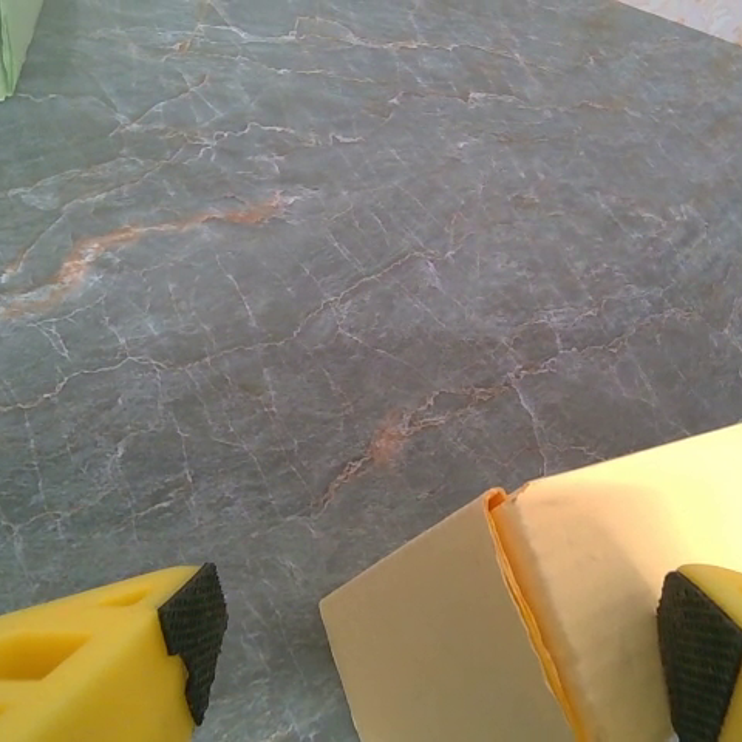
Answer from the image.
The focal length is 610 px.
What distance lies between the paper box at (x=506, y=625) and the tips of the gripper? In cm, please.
1.1 cm
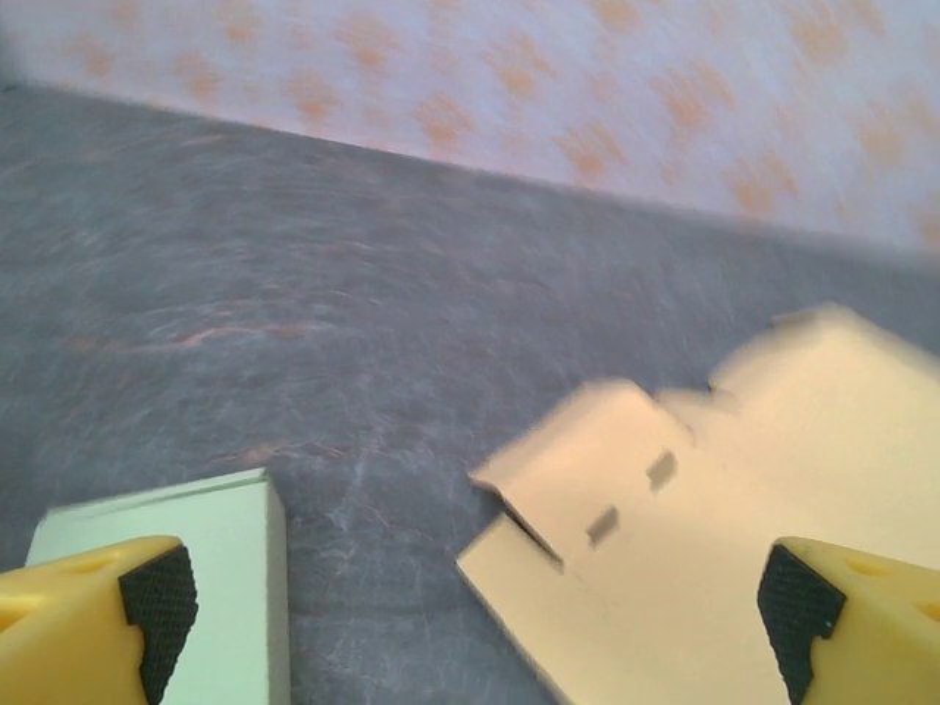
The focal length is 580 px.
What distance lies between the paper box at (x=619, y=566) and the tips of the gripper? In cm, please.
19.4 cm
